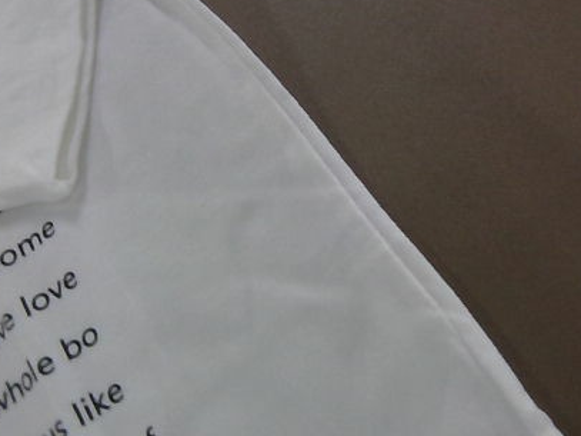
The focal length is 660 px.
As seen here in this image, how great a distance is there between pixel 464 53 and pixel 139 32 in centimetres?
13.3

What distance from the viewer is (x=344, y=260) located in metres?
0.23

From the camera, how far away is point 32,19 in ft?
0.96

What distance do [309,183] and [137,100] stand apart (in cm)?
8.3

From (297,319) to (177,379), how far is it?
4.9 cm

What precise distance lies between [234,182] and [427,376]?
97 millimetres

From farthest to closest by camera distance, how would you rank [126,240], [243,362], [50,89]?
[50,89] > [126,240] > [243,362]

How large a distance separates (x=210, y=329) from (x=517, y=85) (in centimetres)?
13.6

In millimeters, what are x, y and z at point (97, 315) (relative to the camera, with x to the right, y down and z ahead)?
(-72, 36, 253)

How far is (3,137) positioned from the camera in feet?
0.93

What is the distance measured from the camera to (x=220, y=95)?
10.02 inches

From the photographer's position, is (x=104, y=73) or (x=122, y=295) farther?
(x=104, y=73)

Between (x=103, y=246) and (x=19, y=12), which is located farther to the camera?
(x=19, y=12)

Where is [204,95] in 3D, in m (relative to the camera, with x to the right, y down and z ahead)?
(-0.033, -0.048, 0.257)

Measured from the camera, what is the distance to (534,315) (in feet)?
0.67

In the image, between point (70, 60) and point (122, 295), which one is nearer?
point (122, 295)

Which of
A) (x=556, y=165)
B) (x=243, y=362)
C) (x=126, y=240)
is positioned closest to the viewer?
(x=556, y=165)

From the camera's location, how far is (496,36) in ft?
0.73

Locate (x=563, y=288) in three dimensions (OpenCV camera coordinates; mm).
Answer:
(84, 22, 201)

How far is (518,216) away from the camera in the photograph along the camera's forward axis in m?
0.21

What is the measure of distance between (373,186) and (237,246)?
0.177ft

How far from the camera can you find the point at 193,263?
0.25m

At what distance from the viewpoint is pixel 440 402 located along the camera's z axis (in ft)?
0.69
